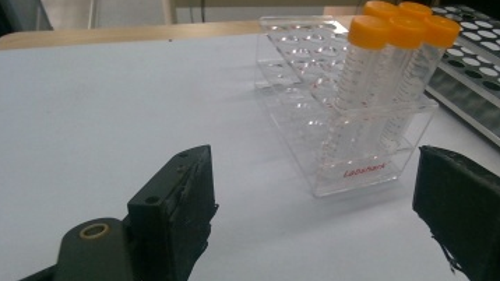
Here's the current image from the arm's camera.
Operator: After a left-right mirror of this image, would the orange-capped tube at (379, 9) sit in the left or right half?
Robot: Left.
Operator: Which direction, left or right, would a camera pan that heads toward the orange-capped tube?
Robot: Right.
